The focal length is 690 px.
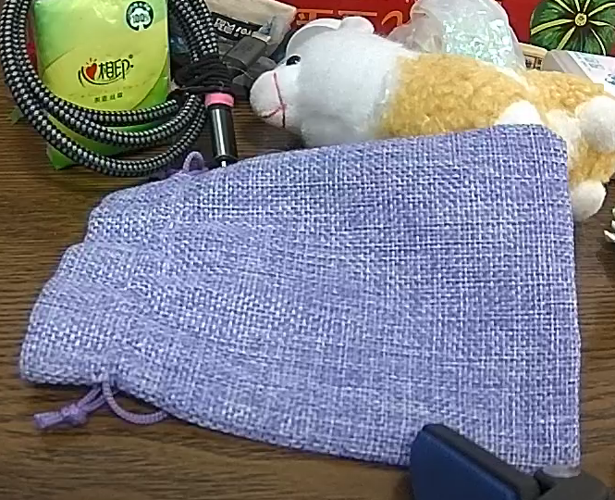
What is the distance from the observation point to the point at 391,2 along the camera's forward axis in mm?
325

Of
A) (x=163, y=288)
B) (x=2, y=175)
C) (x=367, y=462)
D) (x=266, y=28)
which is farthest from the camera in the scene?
(x=266, y=28)

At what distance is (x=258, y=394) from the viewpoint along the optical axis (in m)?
0.167

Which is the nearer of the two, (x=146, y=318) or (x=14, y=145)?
(x=146, y=318)

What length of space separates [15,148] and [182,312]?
132 mm

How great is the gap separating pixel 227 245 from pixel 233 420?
0.176ft

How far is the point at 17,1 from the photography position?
21.0 centimetres

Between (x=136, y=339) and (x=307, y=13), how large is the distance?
209mm

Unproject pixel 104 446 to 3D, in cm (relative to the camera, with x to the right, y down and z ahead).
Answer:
(-4.8, 4.7, 15.6)

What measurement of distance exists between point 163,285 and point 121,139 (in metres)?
0.069

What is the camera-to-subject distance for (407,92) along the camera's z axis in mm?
212

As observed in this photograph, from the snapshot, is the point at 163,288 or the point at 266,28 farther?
the point at 266,28

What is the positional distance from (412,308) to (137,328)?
72 mm

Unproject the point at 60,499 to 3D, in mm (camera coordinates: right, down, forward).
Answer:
(-55, 57, 143)

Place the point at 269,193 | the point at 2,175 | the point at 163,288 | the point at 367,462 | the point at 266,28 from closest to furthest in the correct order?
the point at 367,462 → the point at 163,288 → the point at 269,193 → the point at 2,175 → the point at 266,28

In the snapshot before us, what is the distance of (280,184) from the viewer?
0.204 meters

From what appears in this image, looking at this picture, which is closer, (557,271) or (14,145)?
(557,271)

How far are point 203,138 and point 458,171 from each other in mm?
124

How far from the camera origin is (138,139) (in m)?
0.234

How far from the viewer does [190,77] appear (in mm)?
258

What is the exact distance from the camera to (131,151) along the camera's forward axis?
25.0cm

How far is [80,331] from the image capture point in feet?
0.541

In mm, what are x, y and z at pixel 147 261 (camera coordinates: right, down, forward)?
(-44, 3, 190)
